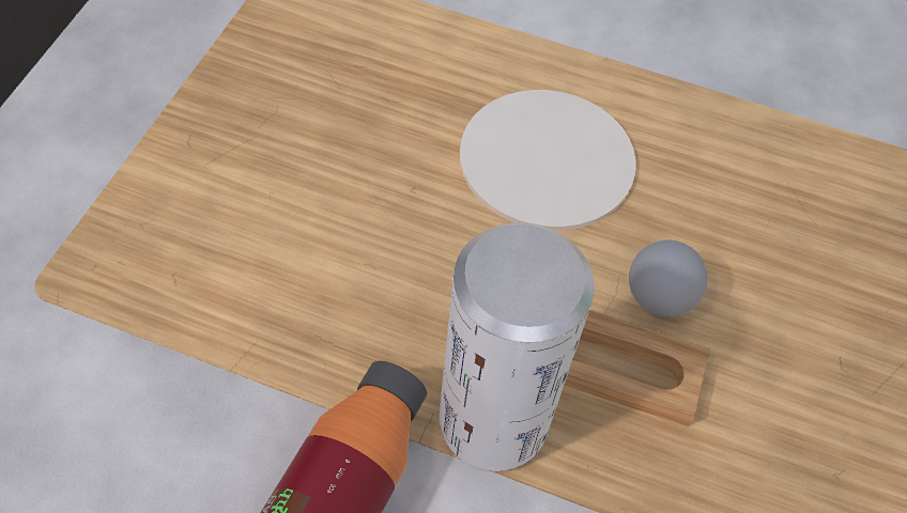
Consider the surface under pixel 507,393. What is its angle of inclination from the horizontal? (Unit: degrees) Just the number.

90

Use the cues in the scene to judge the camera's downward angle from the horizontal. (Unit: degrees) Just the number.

56

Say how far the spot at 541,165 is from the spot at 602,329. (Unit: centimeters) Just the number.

11.6

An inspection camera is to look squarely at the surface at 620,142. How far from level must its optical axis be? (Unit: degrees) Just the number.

90

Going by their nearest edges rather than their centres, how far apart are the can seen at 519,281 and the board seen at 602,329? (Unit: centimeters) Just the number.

0.7

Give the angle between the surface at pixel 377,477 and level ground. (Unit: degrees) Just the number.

47

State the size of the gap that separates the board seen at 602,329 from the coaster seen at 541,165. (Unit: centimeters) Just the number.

5.3

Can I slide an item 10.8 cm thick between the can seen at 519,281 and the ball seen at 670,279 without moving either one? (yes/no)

no

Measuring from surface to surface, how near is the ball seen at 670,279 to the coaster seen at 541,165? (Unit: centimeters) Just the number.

4.0

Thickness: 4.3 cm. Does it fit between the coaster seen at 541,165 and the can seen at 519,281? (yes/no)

yes

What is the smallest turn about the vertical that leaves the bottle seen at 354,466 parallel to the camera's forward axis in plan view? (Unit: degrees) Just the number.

21

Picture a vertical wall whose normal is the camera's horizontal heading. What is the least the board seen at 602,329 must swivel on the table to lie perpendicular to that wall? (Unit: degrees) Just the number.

76

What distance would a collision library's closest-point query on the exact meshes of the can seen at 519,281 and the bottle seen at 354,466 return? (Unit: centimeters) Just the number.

0.7

